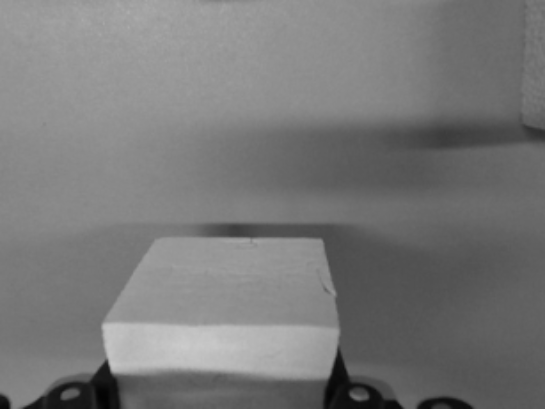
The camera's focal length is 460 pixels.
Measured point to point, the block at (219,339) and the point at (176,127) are 11.9 cm apart.
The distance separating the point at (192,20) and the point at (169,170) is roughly 6.9 cm.
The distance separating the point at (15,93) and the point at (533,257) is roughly 25.7 cm.
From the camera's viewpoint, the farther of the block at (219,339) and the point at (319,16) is the point at (319,16).
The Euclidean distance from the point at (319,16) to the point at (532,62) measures 9.0 cm.
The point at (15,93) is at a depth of 20.8 cm.
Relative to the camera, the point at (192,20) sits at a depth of 19.6 cm.
